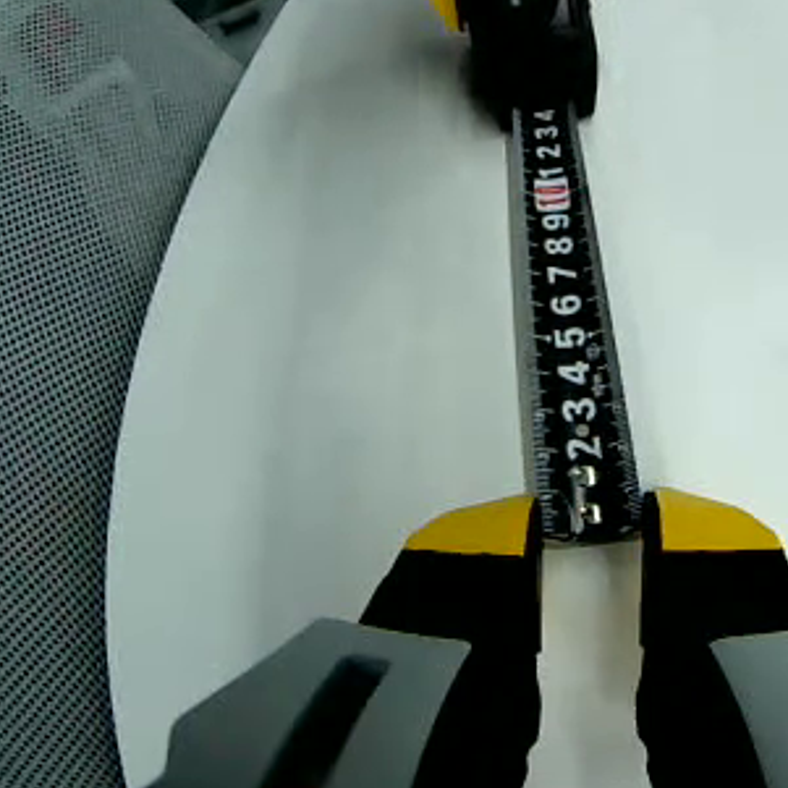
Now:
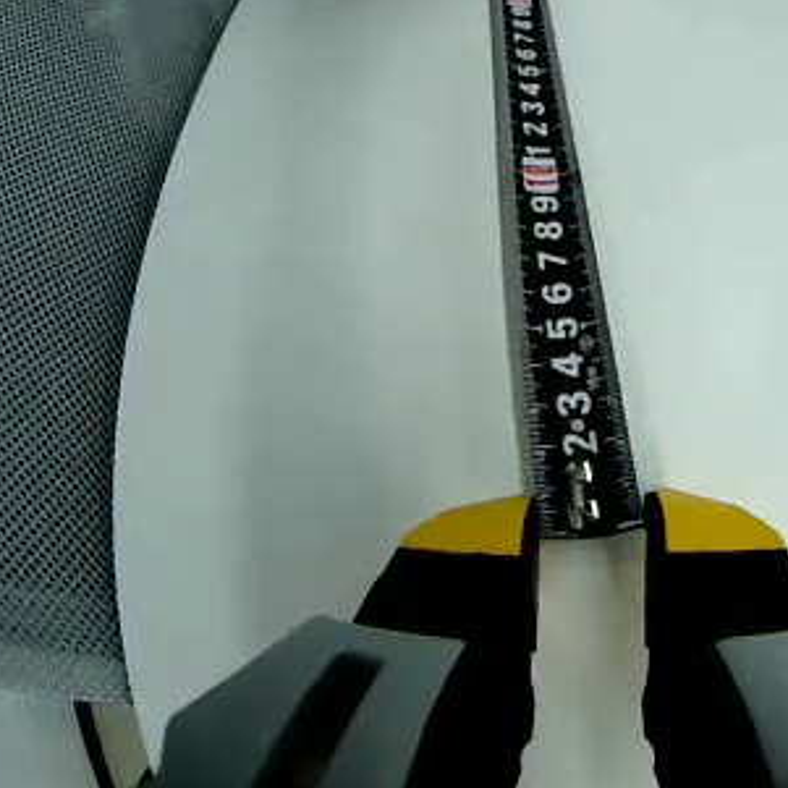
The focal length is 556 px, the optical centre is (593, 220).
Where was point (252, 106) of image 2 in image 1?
[218, 297]
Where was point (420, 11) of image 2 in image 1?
[415, 188]
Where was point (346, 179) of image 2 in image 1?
[325, 445]
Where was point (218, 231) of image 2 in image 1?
[185, 471]
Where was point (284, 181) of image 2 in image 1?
[253, 426]
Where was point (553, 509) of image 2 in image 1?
on the gripper
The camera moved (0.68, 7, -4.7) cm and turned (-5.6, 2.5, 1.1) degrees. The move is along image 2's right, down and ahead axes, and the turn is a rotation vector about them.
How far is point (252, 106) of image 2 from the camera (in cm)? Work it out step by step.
In image 1: (218, 297)
Lens distortion: too large to triangulate
Depth ≈ 22.3 cm
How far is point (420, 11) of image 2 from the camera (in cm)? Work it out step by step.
In image 1: (415, 188)
Lens distortion: too large to triangulate
Depth ≈ 24.4 cm
